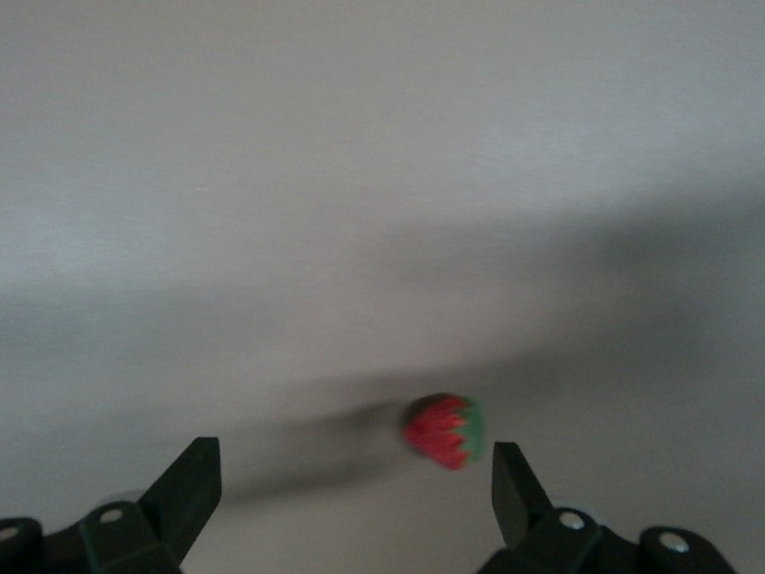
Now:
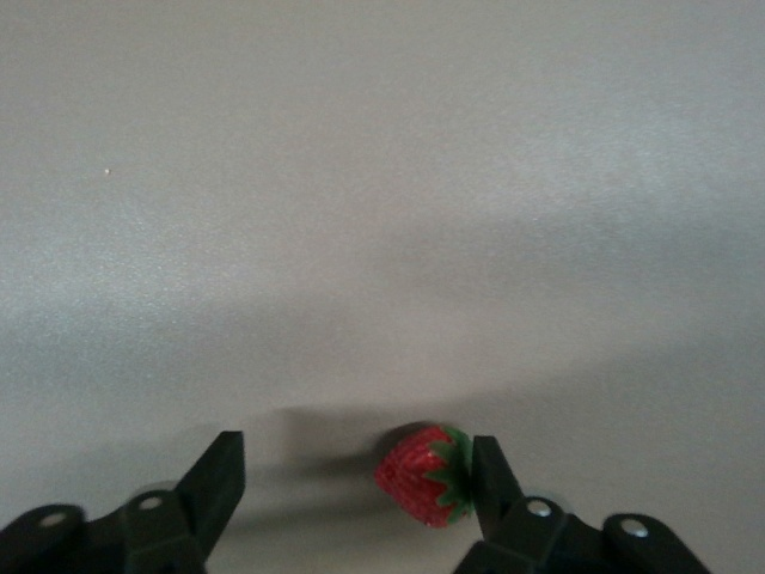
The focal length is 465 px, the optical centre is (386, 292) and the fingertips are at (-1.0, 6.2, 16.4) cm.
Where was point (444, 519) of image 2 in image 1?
[461, 463]
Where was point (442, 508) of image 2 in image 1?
[461, 453]
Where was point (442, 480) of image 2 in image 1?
[460, 432]
